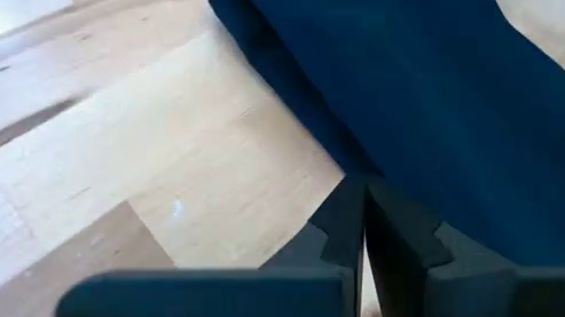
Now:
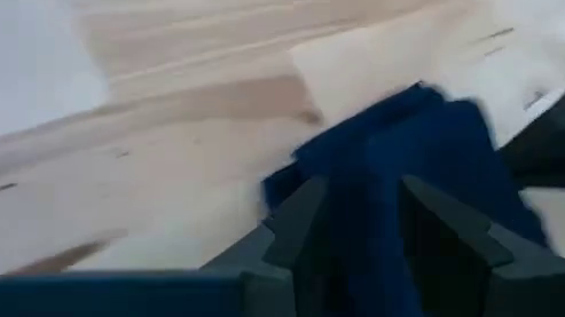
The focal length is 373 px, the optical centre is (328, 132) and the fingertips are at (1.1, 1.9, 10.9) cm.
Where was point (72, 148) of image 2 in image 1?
[48, 37]
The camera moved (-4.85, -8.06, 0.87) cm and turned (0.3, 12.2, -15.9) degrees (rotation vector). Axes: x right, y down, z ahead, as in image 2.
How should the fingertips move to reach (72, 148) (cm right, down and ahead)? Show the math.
In image 1: (48, 37)
Lens distortion: small
With the camera's turn undone = (48, 37) rotated by (-0.3, -12.2, 15.9) degrees = (-52, -81)
Shift in y = -81 − 148 = -229 px
Pixels from centre = -81 − 132 = -213 px
Depth = (focal length × move down − pixels from centre × move ahead) / shift = (373 × (-8.06) − (-213) × 0.87) / (-229) = (-3006.38 − (-185.31)) / (-229) = -2821.07 / (-229) = 12.3 cm
Right of the camera = (x − centre x) × depth / focal length = (72 − 328) × 12.3 / 373 = -8.4 cm
Down from the camera = (y − centre y) × depth / focal length = (148 − 132) × 12.3 / 373 = 0.5 cm
Offset = (right, down, depth) − fingertips = (-8.4, 0.5, 12.3) − (1.1, 1.9, 10.9) = (-9.5, -1.4, 1.4) cm
Between the fingers? no
